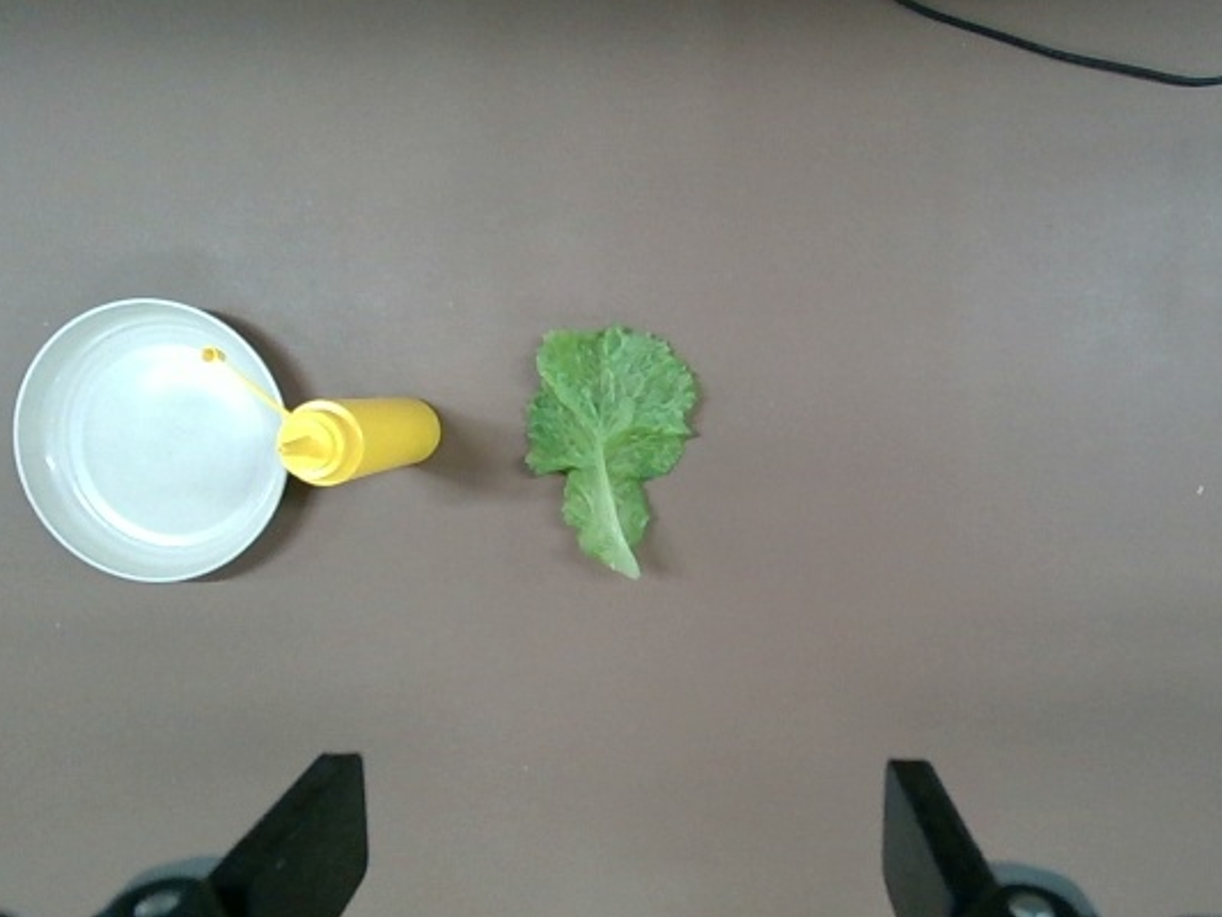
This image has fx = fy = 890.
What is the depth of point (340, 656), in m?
0.642
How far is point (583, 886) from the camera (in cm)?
64.5
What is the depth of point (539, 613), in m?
0.632
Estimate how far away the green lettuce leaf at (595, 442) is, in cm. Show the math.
True size ≈ 13.6 cm
Endpoints: (566, 521), (637, 334)
Apparent size = √((637 − 566)² + (521 − 334)²) = 200 px
Distance from the camera = focal length × true size / apparent size = 890 × 13.6 / 200 = 60.5 cm
